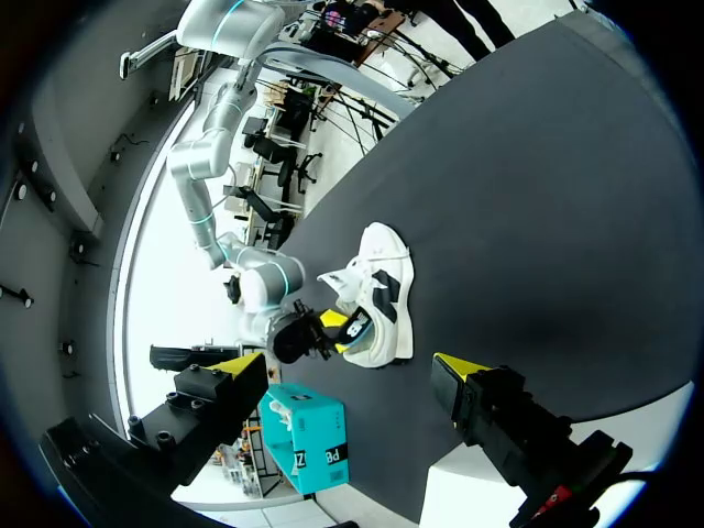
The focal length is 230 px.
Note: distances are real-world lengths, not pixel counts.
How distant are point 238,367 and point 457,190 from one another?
1.349 ft

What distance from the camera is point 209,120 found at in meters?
0.51

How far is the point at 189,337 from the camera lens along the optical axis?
100.16 inches

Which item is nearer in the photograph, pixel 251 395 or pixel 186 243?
pixel 251 395

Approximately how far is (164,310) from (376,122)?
3329 millimetres

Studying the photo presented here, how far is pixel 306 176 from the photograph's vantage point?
3093 millimetres

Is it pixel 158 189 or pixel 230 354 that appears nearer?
pixel 230 354

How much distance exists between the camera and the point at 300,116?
3257mm

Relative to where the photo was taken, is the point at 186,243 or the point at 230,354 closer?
the point at 230,354

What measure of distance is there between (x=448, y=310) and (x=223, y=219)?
146.71 inches

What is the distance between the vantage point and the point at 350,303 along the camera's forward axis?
1.373ft

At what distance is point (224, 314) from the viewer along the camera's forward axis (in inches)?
114.16

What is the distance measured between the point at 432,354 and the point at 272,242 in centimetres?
258.3

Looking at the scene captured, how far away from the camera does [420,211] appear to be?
43.6cm

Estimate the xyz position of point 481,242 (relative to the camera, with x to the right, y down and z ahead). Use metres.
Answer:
(0.206, -0.043, 0.321)

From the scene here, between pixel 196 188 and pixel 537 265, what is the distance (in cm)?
79.7

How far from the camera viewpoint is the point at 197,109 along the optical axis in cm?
324.1

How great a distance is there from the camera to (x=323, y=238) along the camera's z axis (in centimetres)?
78.7

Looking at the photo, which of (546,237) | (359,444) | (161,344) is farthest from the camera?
(161,344)

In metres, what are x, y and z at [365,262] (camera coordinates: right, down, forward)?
(0.030, -0.014, 0.435)

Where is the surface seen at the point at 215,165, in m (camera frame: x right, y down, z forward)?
(-0.358, -0.277, 0.498)

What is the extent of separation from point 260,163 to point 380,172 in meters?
3.53

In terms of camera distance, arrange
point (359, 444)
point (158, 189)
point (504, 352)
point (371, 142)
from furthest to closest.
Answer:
point (158, 189)
point (371, 142)
point (359, 444)
point (504, 352)
